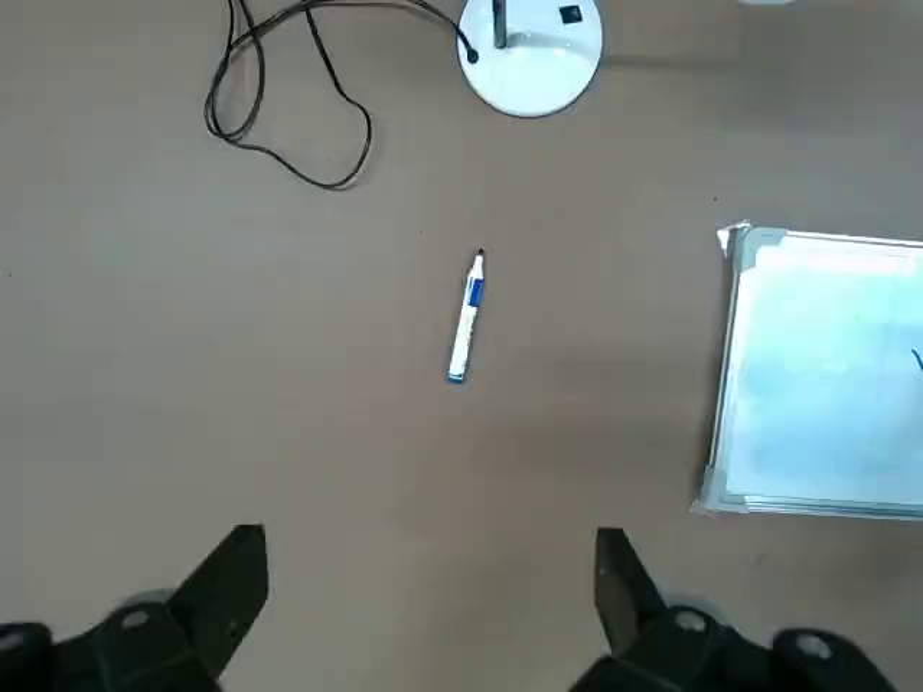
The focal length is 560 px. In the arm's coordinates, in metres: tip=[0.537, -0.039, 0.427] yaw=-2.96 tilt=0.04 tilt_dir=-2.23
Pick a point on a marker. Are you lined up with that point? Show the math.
Marker: pixel (476, 277)
Going straight down, the gripper lands at: (449, 364)
Gap right in the image ≈ 0.027 m
Gap up in the image ≈ 0.087 m
Image right, in the arm's axes = (cos(yaw), sin(yaw)) = (cos(-2.96), sin(-2.96)) = (-0.984, -0.181)
Image up, in the arm's axes = (-sin(yaw), cos(yaw)) = (0.181, -0.984)
Move = gap right · image right + gap up · image up = 0.027 · (-0.984, -0.181) + 0.087 · (0.181, -0.984) = (-0.011, -0.090) m
New position = tip + move = (0.537, -0.039) + (-0.011, -0.090) = (0.526, -0.129) m
Length of the move = √((-0.011)² + (-0.090)²) = 0.091 m
Lined up (within 0.02 m)? 0.091 ≥ 0.02, so no
